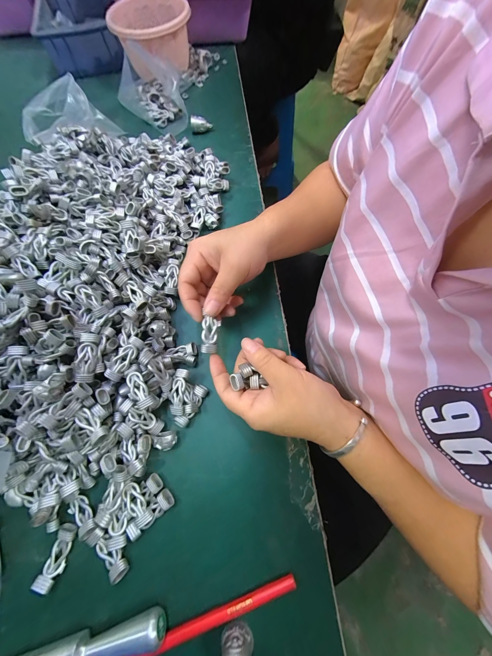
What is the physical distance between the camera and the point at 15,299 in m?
0.23

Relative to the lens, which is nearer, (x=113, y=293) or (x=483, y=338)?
(x=483, y=338)

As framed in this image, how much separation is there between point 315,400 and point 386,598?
1062 millimetres

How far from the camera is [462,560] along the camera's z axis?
17.7 cm

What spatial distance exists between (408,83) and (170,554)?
16.81 inches

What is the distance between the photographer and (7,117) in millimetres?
479

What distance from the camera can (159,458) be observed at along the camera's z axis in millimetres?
240

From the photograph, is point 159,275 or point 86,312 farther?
point 159,275

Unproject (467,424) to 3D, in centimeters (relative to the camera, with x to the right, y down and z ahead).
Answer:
(12.5, 5.4, 13.4)

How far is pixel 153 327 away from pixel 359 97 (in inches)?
82.47

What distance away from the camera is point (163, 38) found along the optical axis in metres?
0.41

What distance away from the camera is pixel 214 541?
21.7 cm

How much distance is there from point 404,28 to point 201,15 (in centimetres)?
131.5

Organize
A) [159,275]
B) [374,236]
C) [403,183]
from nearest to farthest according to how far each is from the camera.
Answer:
[403,183], [374,236], [159,275]

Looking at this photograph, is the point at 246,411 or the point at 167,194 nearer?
the point at 246,411

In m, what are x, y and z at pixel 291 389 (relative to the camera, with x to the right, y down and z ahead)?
(0.037, 0.050, 0.195)

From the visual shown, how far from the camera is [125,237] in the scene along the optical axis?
28.6 cm

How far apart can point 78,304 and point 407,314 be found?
0.32 metres

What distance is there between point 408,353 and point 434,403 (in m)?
0.05

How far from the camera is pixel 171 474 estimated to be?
23.6 centimetres

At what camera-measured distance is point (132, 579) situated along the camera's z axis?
20.5 centimetres

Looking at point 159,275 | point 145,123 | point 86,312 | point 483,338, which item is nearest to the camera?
point 483,338

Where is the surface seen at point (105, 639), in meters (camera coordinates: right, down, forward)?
(-0.107, 0.238, 0.181)
